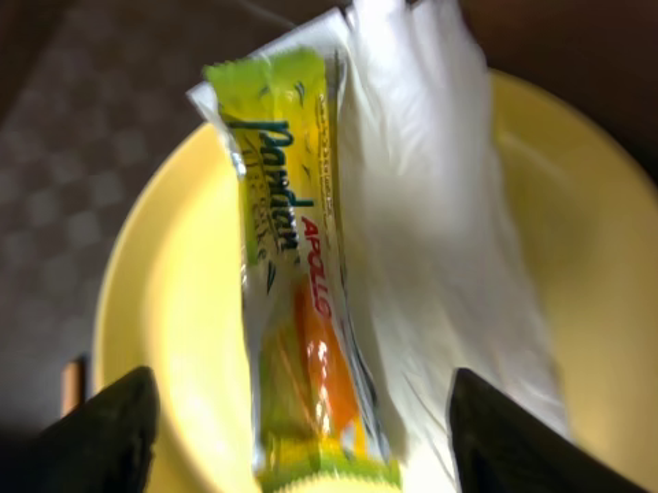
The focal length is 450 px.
### Quick one: is the plate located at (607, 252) leftward of the tool tip?
No.

### Approach-axis distance from fingertips to the plate, please. [cm] Digits only.
6.1

### How far do you have to raise or lower the gripper, in its own frame, to point straight at the plate? [cm]
up: 0.8

